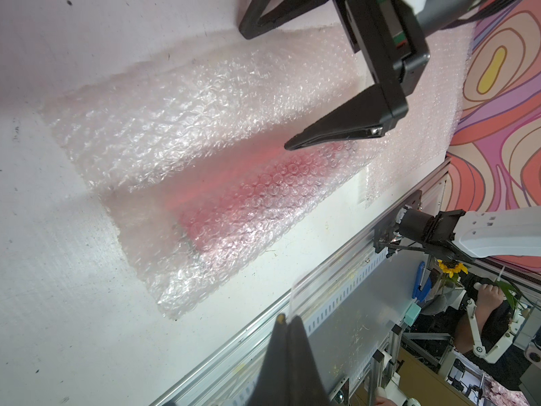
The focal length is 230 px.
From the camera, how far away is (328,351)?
1.583 feet

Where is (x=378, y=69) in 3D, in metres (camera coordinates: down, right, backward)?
(-0.075, 0.065, -0.131)

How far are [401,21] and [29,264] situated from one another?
0.266 metres

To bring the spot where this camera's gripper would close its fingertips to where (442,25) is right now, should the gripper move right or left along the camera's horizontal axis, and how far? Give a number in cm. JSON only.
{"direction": "right", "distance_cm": 10.0}

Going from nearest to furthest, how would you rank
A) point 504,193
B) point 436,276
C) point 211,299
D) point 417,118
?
point 211,299
point 417,118
point 504,193
point 436,276

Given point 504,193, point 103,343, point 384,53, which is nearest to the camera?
point 384,53

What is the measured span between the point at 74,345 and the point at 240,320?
0.159 meters

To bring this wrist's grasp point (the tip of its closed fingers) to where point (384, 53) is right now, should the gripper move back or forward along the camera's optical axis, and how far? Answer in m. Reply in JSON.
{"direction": "forward", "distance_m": 0.032}

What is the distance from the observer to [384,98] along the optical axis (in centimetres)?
13.4

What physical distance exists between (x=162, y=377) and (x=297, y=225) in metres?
0.212

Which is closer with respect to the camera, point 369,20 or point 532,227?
point 369,20

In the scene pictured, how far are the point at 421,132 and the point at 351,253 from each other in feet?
0.906

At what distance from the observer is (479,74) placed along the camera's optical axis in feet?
1.701

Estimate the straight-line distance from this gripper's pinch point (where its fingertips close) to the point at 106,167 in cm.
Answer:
15.2

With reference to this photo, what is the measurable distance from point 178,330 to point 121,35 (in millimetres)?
238

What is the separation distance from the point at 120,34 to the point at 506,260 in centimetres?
94.6

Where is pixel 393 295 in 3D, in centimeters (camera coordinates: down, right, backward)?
(25.8, 36.7, -65.6)

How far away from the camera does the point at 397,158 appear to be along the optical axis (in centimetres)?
41.9

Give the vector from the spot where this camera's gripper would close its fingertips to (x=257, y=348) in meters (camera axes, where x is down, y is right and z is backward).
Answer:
(0.146, -0.023, -0.234)

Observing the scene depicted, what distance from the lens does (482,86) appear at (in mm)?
522

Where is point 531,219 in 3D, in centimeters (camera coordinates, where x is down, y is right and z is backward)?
(2.1, 34.8, -27.9)

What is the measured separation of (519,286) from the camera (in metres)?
0.594

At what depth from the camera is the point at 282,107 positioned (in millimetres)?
230

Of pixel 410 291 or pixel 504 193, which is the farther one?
pixel 410 291

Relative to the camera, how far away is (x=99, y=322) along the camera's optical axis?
19.1cm

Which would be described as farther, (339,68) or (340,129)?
(339,68)

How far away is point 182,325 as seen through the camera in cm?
24.0
